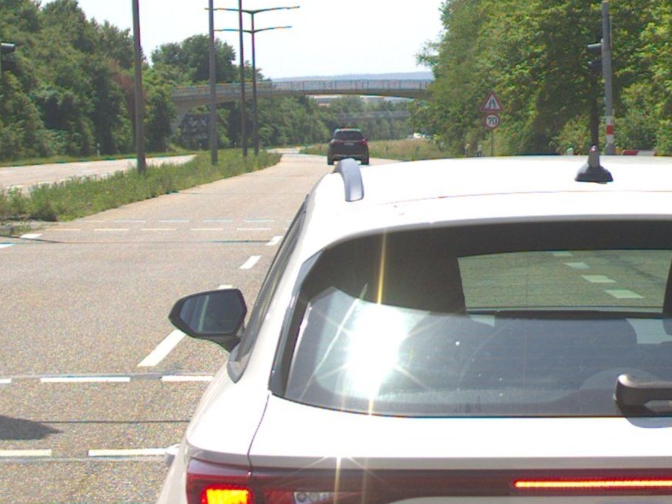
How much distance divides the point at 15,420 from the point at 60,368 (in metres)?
3.01

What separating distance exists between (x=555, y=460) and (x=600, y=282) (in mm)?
514

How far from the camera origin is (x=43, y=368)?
16945mm

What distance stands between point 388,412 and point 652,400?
1.45 feet

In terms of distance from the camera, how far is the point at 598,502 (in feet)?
14.0

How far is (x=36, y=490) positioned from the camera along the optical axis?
36.9 ft

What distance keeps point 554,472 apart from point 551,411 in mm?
150

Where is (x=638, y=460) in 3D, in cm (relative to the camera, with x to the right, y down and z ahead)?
(49, 34, 430)

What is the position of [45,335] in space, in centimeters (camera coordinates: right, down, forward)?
(-212, 60, 1958)

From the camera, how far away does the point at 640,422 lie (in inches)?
171

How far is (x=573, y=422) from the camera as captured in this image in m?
4.38

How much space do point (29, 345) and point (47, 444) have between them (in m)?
5.67

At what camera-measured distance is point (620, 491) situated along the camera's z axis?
4.20 metres

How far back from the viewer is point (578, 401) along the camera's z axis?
4301 millimetres

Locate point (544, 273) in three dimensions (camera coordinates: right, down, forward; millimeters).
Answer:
(368, 38, 4710)

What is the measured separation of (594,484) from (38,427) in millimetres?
9725

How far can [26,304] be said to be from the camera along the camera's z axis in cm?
2299

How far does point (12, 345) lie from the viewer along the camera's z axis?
1875cm
